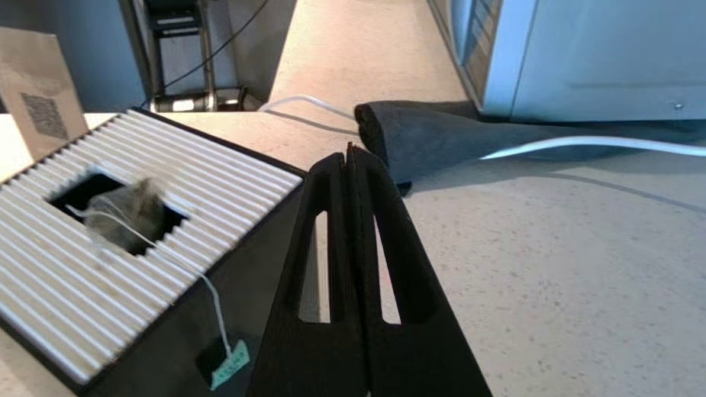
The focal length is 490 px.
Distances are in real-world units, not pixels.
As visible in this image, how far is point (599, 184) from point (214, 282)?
38.5 centimetres

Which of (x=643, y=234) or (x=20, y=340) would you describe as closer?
(x=20, y=340)

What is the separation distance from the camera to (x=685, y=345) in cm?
33.9

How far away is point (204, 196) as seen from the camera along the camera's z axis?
22.4cm

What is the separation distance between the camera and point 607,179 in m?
0.467

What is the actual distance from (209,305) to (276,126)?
363mm

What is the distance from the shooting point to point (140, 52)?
1.629m

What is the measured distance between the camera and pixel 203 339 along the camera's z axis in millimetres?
202

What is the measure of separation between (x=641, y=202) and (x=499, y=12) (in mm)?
209

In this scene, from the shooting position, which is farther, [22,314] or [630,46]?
[630,46]

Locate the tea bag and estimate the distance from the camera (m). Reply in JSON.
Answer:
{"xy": [129, 211], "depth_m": 0.215}

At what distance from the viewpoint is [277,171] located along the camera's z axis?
9.40 inches

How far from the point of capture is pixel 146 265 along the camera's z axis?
0.630ft

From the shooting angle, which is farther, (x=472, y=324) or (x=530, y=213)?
(x=530, y=213)

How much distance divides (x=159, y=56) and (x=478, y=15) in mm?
1031

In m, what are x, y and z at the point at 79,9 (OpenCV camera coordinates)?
(-0.902, -0.624, 1.526)

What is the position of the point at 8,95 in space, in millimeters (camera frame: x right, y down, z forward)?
(-310, -93, 411)

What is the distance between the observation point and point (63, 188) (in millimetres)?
229
